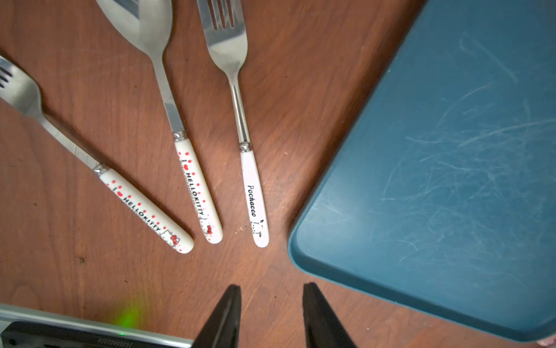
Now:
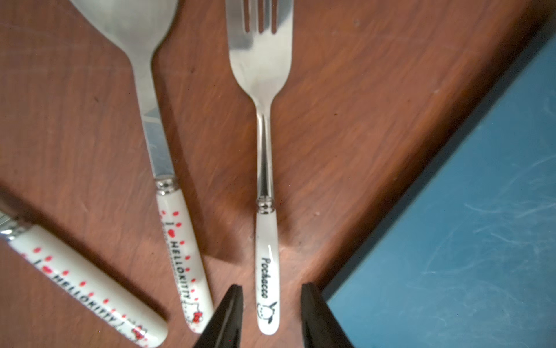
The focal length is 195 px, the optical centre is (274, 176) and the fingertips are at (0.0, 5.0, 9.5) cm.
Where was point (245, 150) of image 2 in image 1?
[227, 110]
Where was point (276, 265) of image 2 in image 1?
[259, 190]
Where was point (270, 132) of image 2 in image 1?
[241, 95]
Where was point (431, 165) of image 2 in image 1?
[364, 105]
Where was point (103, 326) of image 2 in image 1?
[154, 241]
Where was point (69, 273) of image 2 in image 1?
[131, 197]
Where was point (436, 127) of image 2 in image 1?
[368, 76]
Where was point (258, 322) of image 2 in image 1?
[253, 237]
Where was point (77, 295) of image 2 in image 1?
[137, 211]
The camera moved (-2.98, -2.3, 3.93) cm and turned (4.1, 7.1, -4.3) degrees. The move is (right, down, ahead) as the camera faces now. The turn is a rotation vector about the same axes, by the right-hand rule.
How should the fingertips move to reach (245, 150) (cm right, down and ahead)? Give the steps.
Match in image 1: (227, 110)
Lens distortion: small
With the camera's turn undone = (227, 110) rotated by (-4.1, -7.1, 4.3) degrees = (207, 119)
Disparity in x = 207 - 245 = -38 px
Pixels from centre = 207 - 274 = -67 px
Depth = (focal length · move right - pixels from centre · move ahead) / disparity = (195 · (-2.98) - (-67) · 3.93) / (-38) = (-581.1 - (-263.31)) / (-38) = -317.79 / (-38) = 8.4 cm
Right of the camera = (x - centre x) · depth / focal length = (245 - 274) · 8.4 / 195 = -1.2 cm
Down from the camera = (y - centre y) · depth / focal length = (150 - 176) · 8.4 / 195 = -1.1 cm
From the fingertips = (right, down, depth) - fingertips = (-1.2, -1.1, 8.4) - (0.0, 5.0, 9.5) = (-1.2, -6.1, -1.1) cm
Between the fingers? no
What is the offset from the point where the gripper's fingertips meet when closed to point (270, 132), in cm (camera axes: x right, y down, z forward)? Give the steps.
Match in image 1: (241, 95)
Lens distortion: small
With the camera's turn undone = (241, 95) rotated by (-4.1, -7.1, 4.3) degrees = (223, 106)
Disparity in x = 223 - 270 = -47 px
Pixels from centre = 223 - 274 = -51 px
Depth = (focal length · move right - pixels from centre · move ahead) / disparity = (195 · (-2.98) - (-51) · 3.93) / (-47) = (-581.1 - (-200.43)) / (-47) = -380.67 / (-47) = 8.1 cm
Right of the camera = (x - centre x) · depth / focal length = (270 - 274) · 8.1 / 195 = -0.2 cm
Down from the camera = (y - centre y) · depth / focal length = (132 - 176) · 8.1 / 195 = -1.8 cm
From the fingertips = (right, down, depth) - fingertips = (-0.2, -1.8, 8.1) - (0.0, 5.0, 9.5) = (-0.2, -6.8, -1.4) cm
Between the fingers? no
